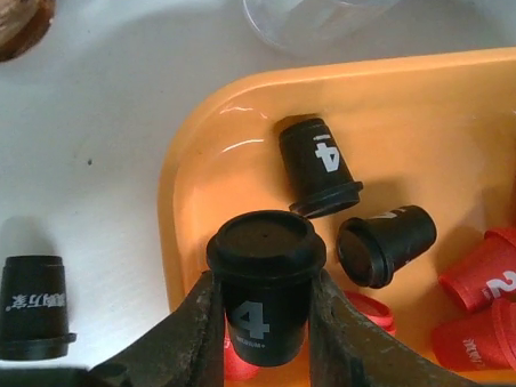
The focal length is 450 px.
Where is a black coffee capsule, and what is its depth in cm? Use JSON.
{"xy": [266, 256], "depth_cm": 12.0}
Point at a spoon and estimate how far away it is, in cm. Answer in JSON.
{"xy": [5, 10], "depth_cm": 19.3}
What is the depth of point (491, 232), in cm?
23.0
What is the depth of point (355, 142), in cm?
23.5
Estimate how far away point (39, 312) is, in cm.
18.5
